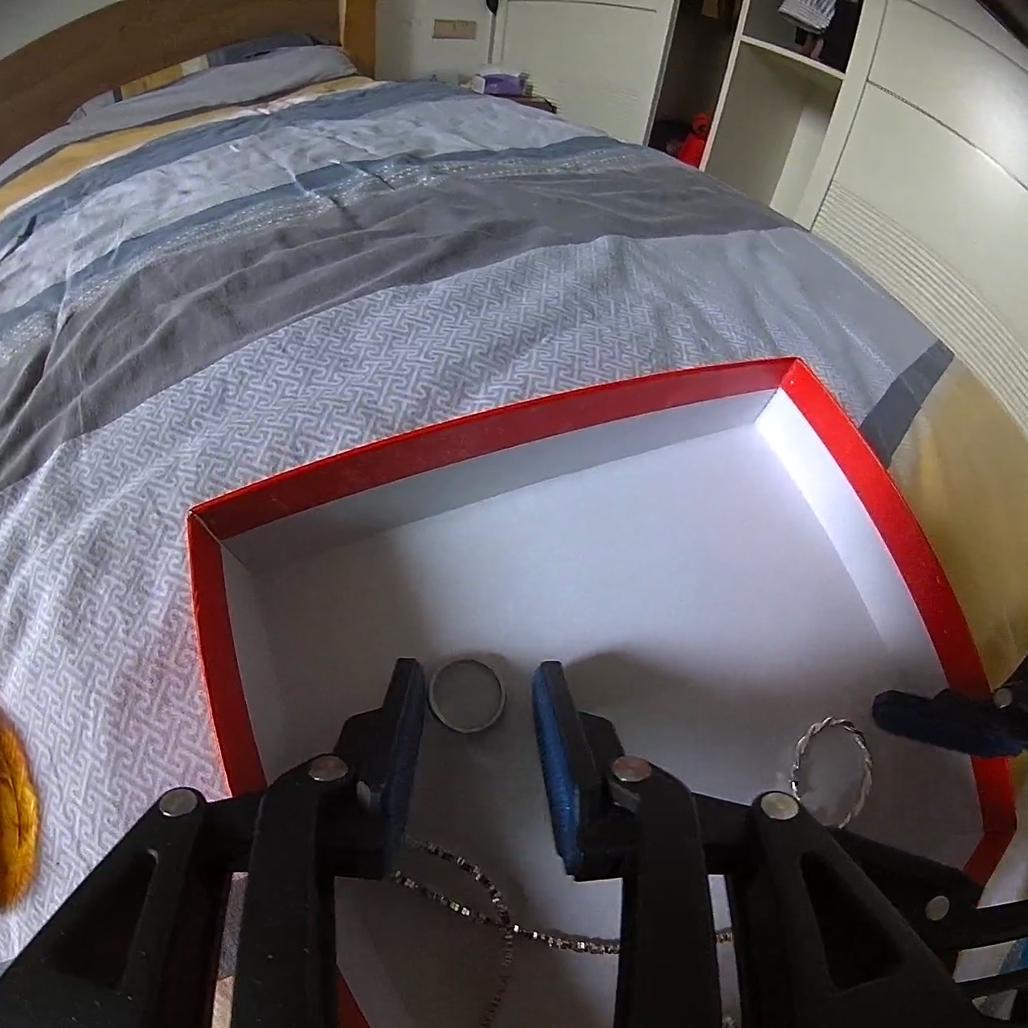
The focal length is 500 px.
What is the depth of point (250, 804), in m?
0.07
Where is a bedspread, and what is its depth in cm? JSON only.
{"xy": [66, 483], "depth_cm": 14.6}
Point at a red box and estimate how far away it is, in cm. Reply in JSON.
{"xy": [894, 515], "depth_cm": 12.5}
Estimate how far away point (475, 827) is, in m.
0.11
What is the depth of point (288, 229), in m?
0.25
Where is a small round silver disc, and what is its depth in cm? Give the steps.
Pixel: (468, 696)
Edges: (448, 662), (482, 731)
Apparent span = sqrt((482 - 448)**2 + (731 - 662)**2) = 77 px
True span ~ 2.0 cm
Depth = focal length * true span / apparent span = 500 * 2.0 / 77 = 13.0 cm
